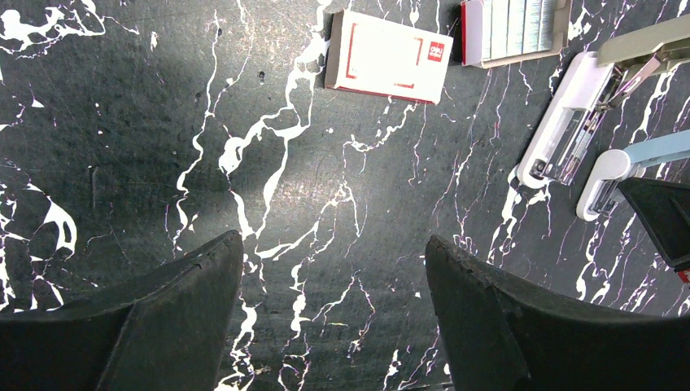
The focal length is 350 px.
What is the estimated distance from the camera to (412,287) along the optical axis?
0.27 m

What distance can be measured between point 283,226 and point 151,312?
0.456 ft

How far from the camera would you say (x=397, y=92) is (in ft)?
0.65

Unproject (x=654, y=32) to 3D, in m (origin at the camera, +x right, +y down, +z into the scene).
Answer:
(0.196, -0.103, 0.216)

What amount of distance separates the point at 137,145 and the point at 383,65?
0.13 meters

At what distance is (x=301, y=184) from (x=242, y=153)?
3.9 centimetres

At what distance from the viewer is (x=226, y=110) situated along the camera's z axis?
18.1 cm

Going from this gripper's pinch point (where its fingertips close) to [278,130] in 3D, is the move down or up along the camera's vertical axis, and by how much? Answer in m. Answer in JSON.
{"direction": "up", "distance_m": 0.055}

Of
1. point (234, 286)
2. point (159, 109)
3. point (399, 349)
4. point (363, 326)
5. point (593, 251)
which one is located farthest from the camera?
point (593, 251)

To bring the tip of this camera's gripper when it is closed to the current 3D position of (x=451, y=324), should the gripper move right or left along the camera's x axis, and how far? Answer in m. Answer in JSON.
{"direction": "right", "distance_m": 0.039}

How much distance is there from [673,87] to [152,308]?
43.6cm

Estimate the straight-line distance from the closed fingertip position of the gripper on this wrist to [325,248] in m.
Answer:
0.08

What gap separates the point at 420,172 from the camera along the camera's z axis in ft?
0.79

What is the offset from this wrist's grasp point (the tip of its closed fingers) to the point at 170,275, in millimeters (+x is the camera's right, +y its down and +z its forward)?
(-43, 3, -54)

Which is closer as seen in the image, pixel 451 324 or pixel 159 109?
pixel 451 324

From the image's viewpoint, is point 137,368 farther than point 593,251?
No

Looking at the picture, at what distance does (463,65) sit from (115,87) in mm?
190

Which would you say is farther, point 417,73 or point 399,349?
point 399,349

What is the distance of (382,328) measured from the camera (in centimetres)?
27.6

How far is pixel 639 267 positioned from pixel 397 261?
0.34 m

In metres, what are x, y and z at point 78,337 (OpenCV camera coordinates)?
(-0.041, 0.022, 0.055)

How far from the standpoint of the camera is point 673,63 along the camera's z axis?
0.736ft

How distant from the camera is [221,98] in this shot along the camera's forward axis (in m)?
0.18

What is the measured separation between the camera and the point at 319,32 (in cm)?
18.6

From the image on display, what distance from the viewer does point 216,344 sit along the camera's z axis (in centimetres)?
11.7

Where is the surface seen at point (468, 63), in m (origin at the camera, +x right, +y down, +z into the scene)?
(0.079, -0.082, 0.212)

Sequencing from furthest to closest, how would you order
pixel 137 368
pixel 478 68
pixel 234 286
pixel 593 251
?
pixel 593 251 → pixel 478 68 → pixel 234 286 → pixel 137 368
